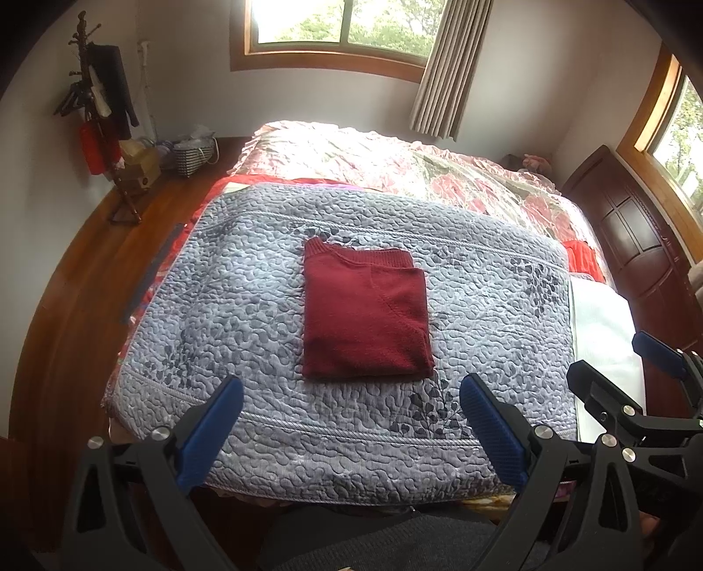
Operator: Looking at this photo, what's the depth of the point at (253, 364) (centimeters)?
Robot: 46.6 cm
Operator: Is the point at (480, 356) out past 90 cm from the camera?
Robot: no
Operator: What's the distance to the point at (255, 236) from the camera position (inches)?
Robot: 25.2 in
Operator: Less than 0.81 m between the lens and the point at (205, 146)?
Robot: no
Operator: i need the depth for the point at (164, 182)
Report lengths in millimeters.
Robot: 1745 mm
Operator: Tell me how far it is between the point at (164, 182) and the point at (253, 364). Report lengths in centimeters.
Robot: 221.2 cm
